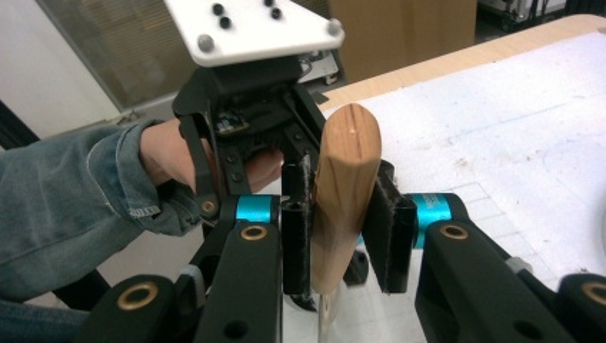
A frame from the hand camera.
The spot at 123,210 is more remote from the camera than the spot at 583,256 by 0.051 metres.
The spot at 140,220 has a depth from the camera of 0.262 metres.
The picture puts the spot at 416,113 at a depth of 0.385 metres.
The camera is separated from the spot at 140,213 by 0.255 metres.
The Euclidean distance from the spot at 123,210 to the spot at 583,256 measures 0.344 metres.
